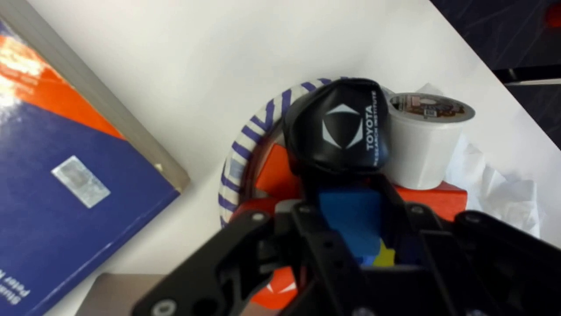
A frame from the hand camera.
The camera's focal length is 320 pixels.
depth from camera for the black pouch at pixel (337, 127)
Report lengths in millimeters. Leave out the unit. -> 144
How far does the camera sit from the white cup at pixel (423, 145)? Report lengths in millimeters. Leave out the unit. -> 168
Which is closer to the camera if you compare pixel (121, 276) and the blue block at pixel (353, 215)? -> blue block at pixel (353, 215)
am i right that pixel (235, 109) is further from camera than the striped round bowl at pixel (237, 162)
(Y/N) -> Y.
What's the distance between the blue block at pixel (353, 215) and the white cup at pixel (423, 145)? Report lengths in millimeters. Leave out the unit. -> 57
